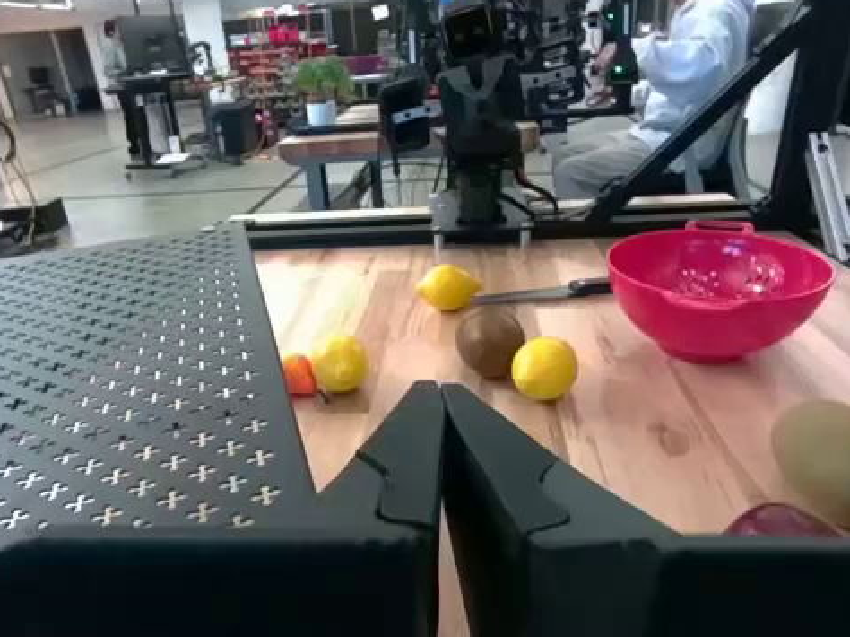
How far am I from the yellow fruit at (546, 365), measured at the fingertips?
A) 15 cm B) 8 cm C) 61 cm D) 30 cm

D)

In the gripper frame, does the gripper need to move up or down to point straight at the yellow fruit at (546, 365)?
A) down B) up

A)

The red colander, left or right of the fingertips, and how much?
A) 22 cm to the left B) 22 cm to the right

B)

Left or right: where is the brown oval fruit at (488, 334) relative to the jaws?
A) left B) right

B)

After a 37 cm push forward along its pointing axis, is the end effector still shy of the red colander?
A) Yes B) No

B)

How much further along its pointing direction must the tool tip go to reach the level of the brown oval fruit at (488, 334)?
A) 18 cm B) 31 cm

B)

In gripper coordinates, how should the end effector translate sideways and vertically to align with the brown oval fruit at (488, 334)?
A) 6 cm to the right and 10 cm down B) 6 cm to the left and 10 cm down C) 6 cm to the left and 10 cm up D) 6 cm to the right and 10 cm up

A)

